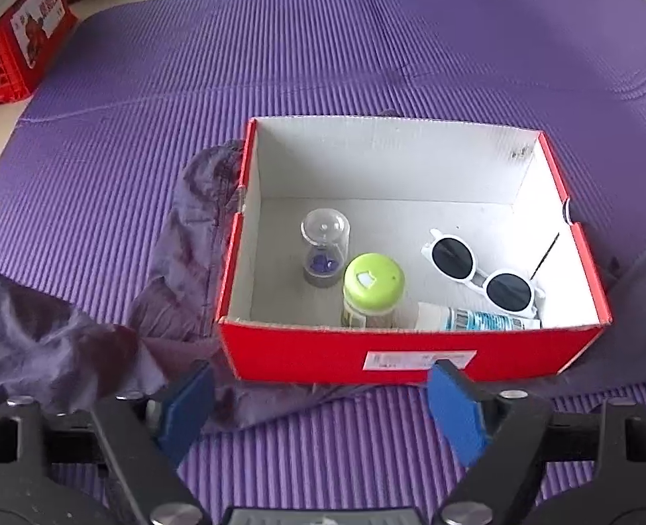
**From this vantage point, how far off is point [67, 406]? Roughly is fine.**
32 cm

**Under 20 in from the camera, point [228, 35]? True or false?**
False

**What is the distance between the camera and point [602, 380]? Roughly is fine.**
38 cm

